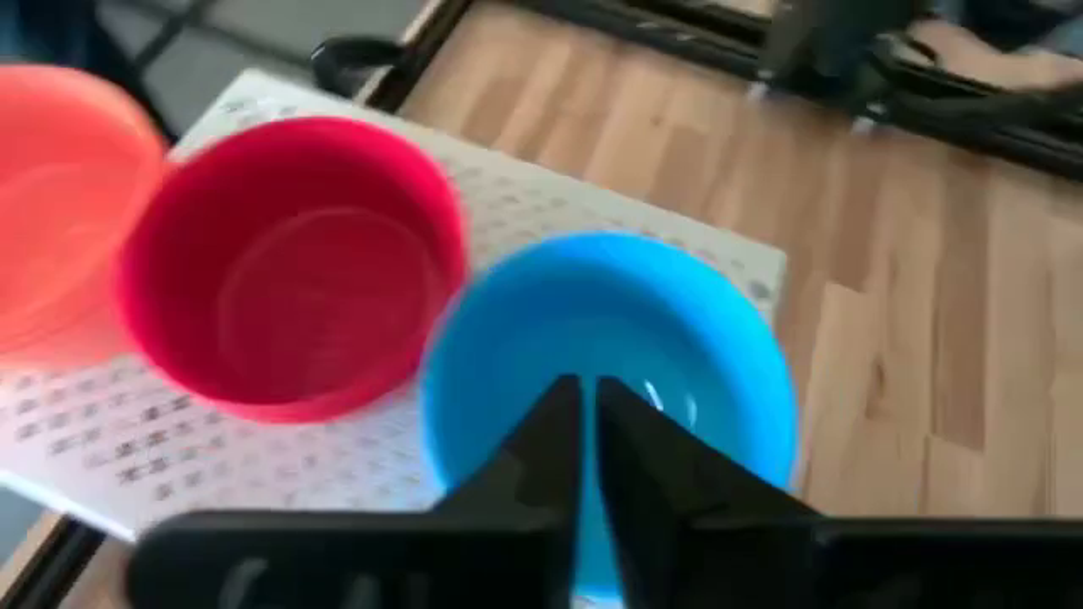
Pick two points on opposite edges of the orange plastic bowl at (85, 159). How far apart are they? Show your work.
Actual span ≈ 12.2 cm
Opposite edges: (82, 73), (82, 364)
Span in pixels = 364 − 73 = 291 px
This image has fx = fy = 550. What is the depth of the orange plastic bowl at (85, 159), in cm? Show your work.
Depth = focal length × actual span / span in pixels = 550 × 12.2 / 291 = 23.1 cm
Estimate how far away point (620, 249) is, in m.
0.217
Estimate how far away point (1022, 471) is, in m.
0.406
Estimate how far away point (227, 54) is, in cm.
152.1
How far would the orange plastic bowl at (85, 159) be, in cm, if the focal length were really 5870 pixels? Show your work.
Depth = focal length × actual span / span in pixels = 5870 × 12.2 / 291 = 246.1 cm
